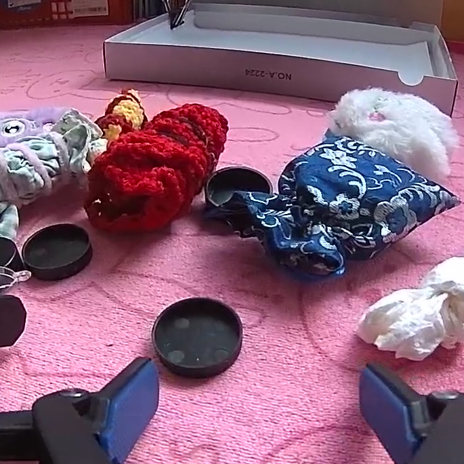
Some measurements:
[request] I need the actual distance from the purple plush at 11,127 to the small round black lid at 195,334, not the on-screen one.
[reply] 17.6 cm
[request] Determine the physical width of the small round black lid at 195,334.
[reply] 3.3 cm
[request] the depth at the purple plush at 11,127?
[reply] 26.3 cm
